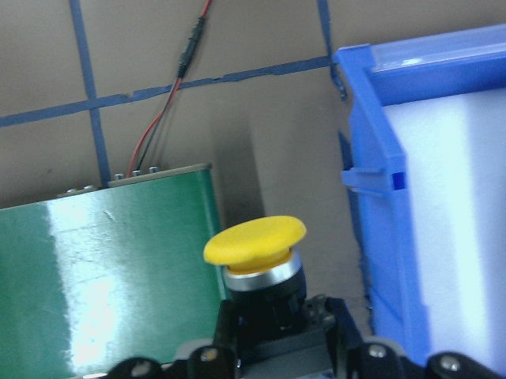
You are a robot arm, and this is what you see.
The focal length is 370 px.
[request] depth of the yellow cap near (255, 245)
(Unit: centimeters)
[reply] 13.8 cm
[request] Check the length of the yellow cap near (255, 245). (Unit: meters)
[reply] 0.041 m
